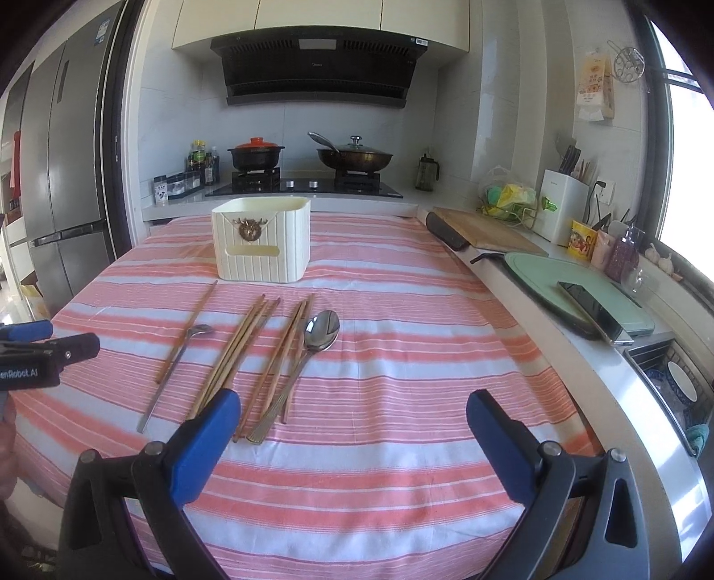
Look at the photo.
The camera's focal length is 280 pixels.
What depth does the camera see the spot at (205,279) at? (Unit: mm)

447 mm.

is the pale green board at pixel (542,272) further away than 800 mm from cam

Nope.

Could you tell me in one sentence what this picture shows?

A robot's grippers reach over a kitchen table with a red-and-white striped cloth, where chopsticks and spoons lie in front of a cream container, with a stove and pans behind.

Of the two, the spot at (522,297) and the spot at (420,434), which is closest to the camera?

The spot at (420,434).

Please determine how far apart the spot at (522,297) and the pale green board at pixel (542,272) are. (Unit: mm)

111 mm.

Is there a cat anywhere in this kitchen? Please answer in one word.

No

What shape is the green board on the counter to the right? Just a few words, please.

Round, like a disc

